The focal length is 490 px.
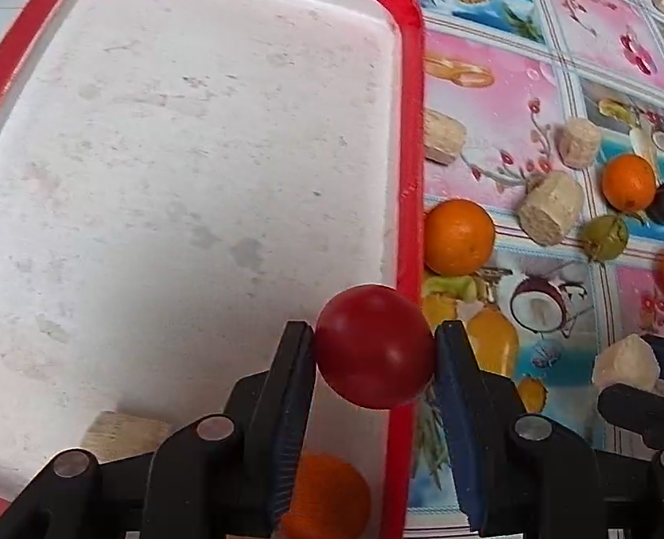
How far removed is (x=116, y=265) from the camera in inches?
7.28

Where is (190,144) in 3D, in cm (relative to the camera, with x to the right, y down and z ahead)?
(-6.5, -5.5, 21.1)

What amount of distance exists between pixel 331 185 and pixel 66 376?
0.14 m

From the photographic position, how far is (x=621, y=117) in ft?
0.97

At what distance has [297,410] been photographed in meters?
0.10

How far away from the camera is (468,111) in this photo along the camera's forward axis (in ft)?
0.88

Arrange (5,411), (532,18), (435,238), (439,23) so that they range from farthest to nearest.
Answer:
1. (532,18)
2. (439,23)
3. (435,238)
4. (5,411)

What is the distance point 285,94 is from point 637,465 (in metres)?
0.22

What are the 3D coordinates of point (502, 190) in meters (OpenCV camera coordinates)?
(0.092, -0.042, 0.251)

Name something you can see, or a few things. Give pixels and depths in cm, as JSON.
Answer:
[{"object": "beige chunk", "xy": [118, 434], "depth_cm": 14.0}, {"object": "big red tray", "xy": [158, 164], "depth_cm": 20.4}, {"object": "round red fruit", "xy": [374, 350], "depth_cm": 11.2}]

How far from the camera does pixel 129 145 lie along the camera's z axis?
20.3 cm

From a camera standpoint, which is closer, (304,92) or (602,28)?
(304,92)

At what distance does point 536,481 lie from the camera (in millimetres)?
70

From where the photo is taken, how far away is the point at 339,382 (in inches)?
4.64

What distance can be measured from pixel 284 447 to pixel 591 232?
0.22m

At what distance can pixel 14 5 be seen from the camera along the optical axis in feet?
3.58

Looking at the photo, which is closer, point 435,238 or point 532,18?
point 435,238

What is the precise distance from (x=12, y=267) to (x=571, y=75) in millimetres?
357
